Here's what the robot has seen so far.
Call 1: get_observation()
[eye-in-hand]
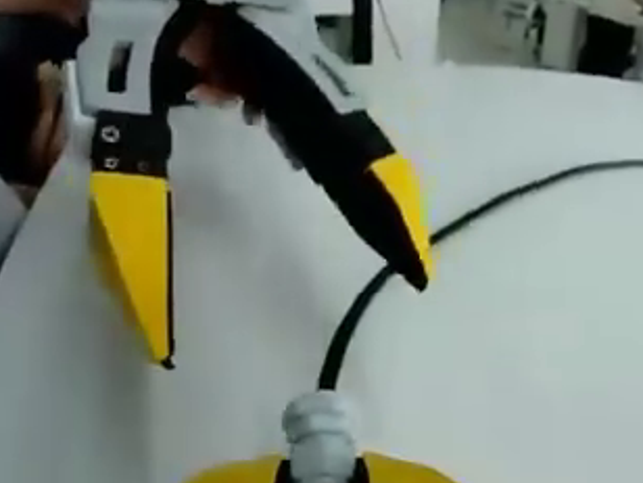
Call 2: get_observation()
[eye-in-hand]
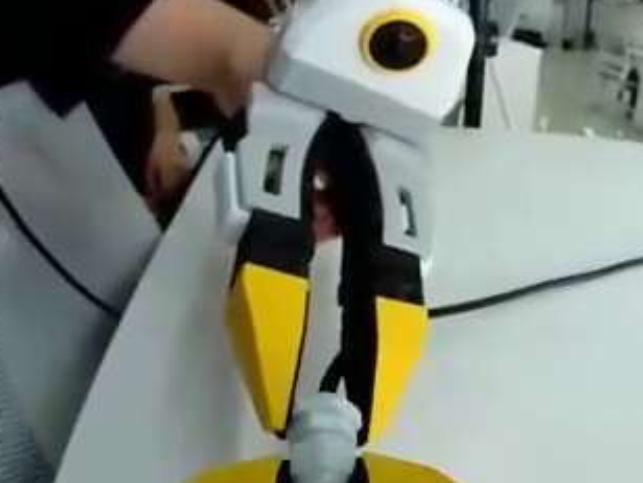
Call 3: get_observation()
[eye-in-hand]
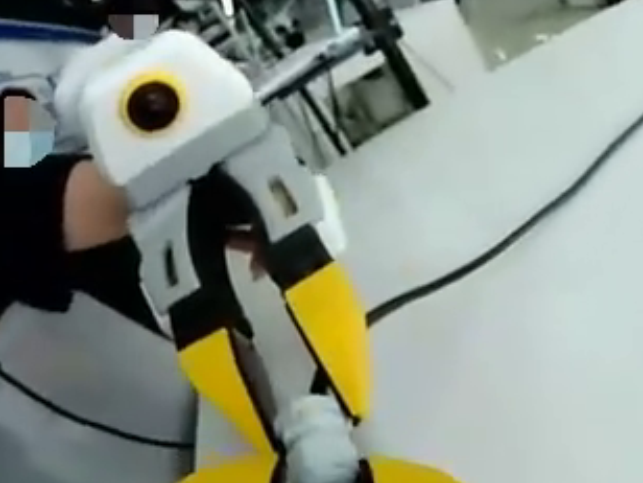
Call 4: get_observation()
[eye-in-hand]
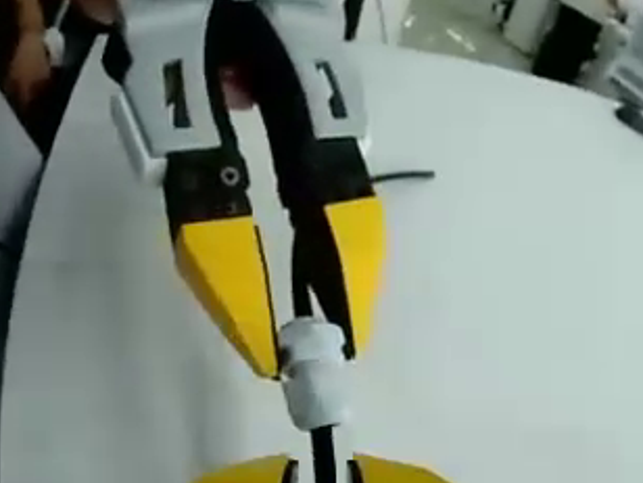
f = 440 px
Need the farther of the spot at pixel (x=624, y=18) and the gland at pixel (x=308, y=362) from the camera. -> the spot at pixel (x=624, y=18)
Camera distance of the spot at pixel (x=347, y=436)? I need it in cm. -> 20.6 centimetres
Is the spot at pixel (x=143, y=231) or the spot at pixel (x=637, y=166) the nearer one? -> the spot at pixel (x=143, y=231)
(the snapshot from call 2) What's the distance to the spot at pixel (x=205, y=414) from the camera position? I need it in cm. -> 20.5 centimetres
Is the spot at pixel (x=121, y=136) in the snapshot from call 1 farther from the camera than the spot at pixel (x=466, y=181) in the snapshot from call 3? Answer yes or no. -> no
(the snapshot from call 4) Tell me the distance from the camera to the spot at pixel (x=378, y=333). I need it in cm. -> 25.6 centimetres
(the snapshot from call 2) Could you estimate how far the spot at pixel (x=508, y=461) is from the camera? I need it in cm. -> 17.7 centimetres
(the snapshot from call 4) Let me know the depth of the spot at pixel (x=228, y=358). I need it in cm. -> 22.2 centimetres
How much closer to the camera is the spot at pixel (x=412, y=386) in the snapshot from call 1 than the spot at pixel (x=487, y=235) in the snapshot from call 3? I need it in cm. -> 13.1 centimetres
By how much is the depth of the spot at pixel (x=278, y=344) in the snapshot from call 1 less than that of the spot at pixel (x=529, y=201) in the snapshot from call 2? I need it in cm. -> 20.6 centimetres
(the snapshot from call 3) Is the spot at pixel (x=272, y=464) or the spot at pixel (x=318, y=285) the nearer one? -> the spot at pixel (x=272, y=464)
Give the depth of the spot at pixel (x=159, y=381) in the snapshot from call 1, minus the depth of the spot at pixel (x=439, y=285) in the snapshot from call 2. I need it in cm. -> -11.5 centimetres
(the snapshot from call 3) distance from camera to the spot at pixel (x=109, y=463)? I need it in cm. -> 24.9 centimetres
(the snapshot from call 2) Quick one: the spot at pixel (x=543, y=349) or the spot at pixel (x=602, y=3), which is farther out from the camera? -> the spot at pixel (x=602, y=3)
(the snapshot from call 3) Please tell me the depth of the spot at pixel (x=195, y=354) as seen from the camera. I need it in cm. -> 15.0 centimetres
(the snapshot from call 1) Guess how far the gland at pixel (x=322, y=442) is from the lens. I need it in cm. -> 11.0 centimetres
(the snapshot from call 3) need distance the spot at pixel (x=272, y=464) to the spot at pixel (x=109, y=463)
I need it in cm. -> 22.1 centimetres
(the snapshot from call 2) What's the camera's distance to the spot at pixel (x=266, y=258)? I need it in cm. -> 13.5 centimetres
